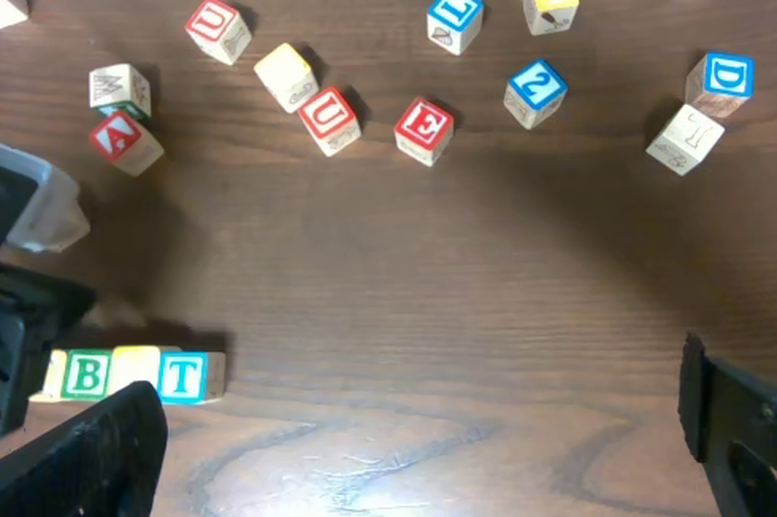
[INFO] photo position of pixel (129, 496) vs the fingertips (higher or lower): lower
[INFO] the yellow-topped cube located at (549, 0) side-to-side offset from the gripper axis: right: 3.7 inches
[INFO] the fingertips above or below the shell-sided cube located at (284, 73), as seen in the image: below
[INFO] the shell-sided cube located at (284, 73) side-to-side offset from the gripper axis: left: 3.6 inches
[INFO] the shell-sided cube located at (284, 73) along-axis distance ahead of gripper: 11.7 inches
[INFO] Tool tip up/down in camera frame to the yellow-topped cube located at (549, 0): up
